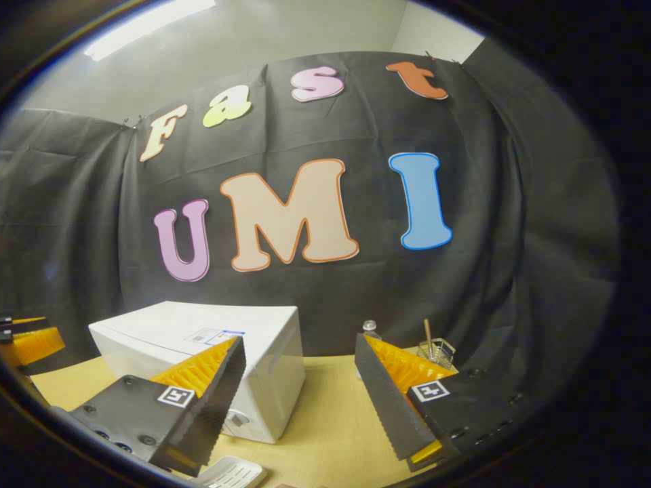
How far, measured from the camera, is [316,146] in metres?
0.581

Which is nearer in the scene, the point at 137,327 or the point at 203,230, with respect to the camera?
the point at 137,327

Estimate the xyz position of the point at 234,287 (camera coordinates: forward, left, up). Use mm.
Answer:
(610, 273, -152)

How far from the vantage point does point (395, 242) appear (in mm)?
560

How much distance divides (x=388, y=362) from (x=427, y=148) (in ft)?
2.142

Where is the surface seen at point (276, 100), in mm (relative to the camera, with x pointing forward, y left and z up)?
(601, 151, 582)

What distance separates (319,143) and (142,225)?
2.596 ft

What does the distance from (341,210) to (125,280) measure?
3.363 feet

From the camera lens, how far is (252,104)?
0.610 meters

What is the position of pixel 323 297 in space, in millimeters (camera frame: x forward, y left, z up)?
(582, 2, -165)

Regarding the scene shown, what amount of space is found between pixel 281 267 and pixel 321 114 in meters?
0.556

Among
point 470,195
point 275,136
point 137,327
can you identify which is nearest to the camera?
point 137,327

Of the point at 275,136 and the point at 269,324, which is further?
the point at 275,136

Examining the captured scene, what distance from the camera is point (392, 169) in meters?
0.557

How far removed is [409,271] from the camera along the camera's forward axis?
558mm

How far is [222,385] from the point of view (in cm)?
7.9

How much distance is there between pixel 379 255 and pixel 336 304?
191 millimetres

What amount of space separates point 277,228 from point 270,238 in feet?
0.124

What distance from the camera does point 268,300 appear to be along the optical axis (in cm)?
59.9

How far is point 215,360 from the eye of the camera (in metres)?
0.098

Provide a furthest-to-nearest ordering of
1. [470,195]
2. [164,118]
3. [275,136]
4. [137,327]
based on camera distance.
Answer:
1. [164,118]
2. [275,136]
3. [470,195]
4. [137,327]

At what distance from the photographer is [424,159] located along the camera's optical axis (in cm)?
54.5

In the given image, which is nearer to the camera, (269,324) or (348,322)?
(269,324)
